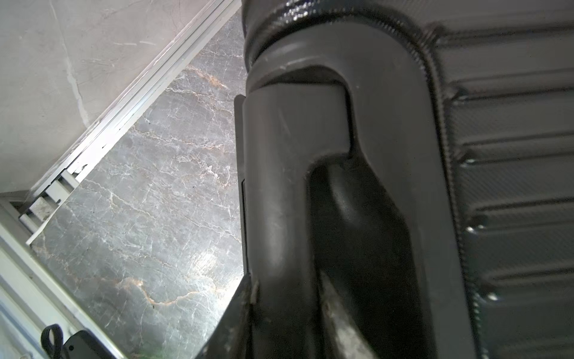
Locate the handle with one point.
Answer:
(273, 186)

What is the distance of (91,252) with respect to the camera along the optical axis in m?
0.27

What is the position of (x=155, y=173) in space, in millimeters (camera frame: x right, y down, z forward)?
(-184, 0, 285)

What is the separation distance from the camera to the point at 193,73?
1.001 feet

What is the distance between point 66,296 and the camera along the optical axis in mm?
261

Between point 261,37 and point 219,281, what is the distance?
27.6cm

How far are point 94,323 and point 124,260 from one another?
0.258 feet

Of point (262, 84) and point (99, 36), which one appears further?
point (99, 36)

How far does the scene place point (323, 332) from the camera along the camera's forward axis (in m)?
0.07

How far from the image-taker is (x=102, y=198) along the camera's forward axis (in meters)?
0.28

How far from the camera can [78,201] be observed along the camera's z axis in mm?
279

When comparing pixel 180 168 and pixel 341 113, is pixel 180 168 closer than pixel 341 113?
No

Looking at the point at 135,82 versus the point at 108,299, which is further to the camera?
the point at 135,82

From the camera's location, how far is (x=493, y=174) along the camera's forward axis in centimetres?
7.5

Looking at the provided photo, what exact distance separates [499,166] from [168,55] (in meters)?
0.42

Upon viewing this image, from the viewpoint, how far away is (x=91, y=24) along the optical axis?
0.26 m

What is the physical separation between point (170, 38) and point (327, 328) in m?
0.44

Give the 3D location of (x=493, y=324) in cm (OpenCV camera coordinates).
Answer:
(7.9, 5.4, 7.6)
